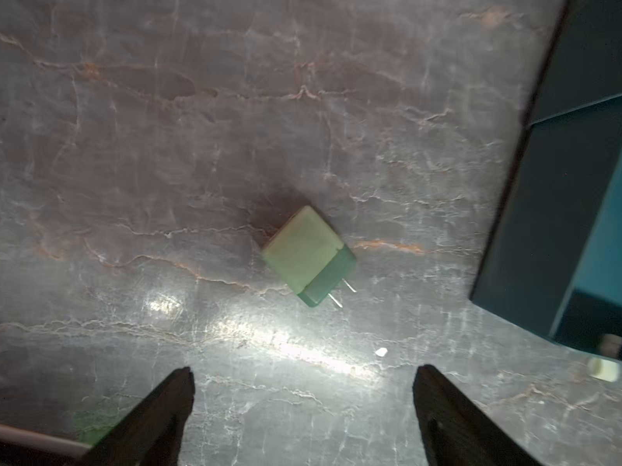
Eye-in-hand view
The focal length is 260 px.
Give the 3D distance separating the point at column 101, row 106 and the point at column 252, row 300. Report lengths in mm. 142
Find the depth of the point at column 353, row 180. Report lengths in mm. 183
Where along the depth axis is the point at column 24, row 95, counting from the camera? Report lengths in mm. 140
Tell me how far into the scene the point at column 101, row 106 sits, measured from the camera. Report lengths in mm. 148
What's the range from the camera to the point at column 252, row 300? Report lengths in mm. 175
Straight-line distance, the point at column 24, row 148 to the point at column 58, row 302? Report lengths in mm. 85
